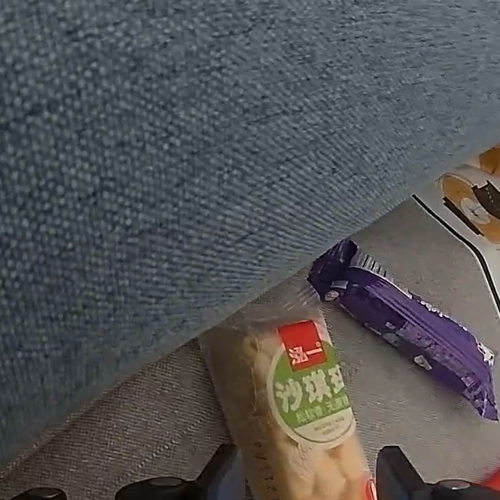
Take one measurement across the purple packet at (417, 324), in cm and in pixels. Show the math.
Actual size ≈ 2.6 cm
Endpoints: (397, 350), (432, 305)
Size in the image = √((432 - 397)² + (350 - 305)²) = 57 px
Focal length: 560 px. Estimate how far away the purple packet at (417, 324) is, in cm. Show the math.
Depth = focal length × actual size / size in the image = 560 × 2.6 / 57 = 25.5 cm
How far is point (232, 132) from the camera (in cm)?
6.4
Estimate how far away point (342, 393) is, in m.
0.207
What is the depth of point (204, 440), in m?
0.198
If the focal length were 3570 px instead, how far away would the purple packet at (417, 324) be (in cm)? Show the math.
Depth = focal length × actual size / size in the image = 3570 × 2.6 / 57 = 162.8 cm
